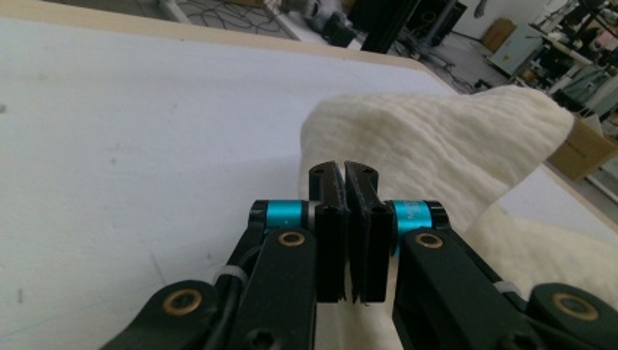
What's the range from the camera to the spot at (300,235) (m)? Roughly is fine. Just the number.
0.07
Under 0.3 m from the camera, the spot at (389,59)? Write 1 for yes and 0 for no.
0
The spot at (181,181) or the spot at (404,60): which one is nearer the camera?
spot at (181,181)
